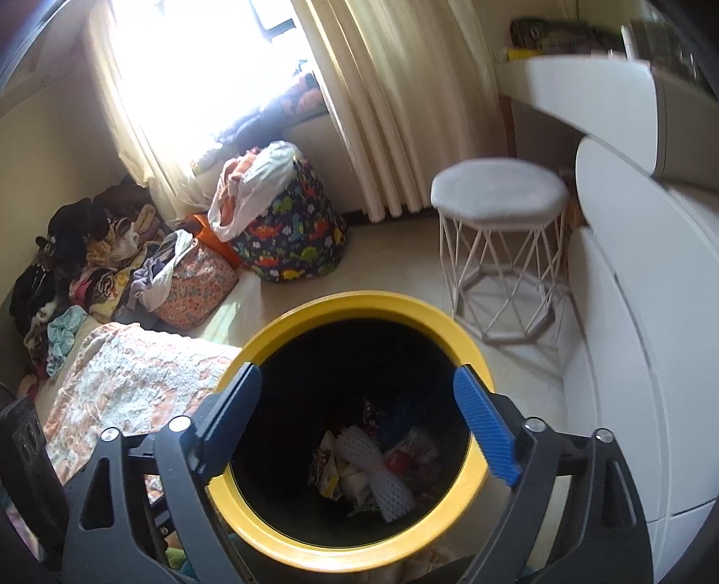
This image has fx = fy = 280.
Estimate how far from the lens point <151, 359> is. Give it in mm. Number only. 379
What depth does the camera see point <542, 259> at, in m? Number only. 0.847
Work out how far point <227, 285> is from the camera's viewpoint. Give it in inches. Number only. 57.4
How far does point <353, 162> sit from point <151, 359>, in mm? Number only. 1003
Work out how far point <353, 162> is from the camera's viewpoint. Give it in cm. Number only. 104.8
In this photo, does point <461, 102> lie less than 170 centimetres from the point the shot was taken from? Yes.
